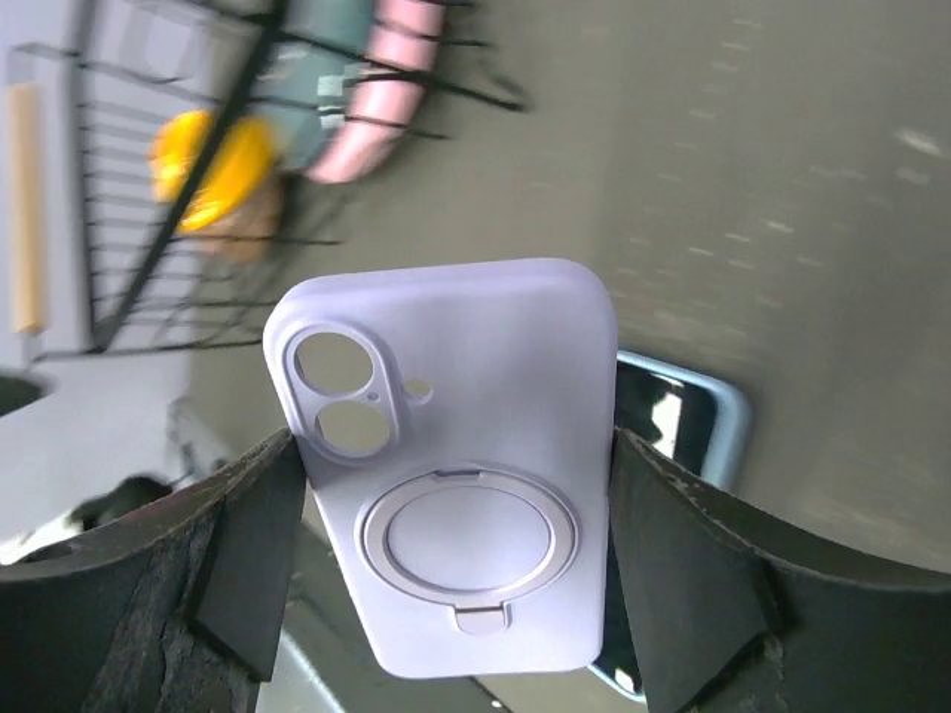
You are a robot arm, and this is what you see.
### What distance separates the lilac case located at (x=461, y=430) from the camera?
0.131 m

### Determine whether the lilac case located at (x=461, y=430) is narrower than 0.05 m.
No

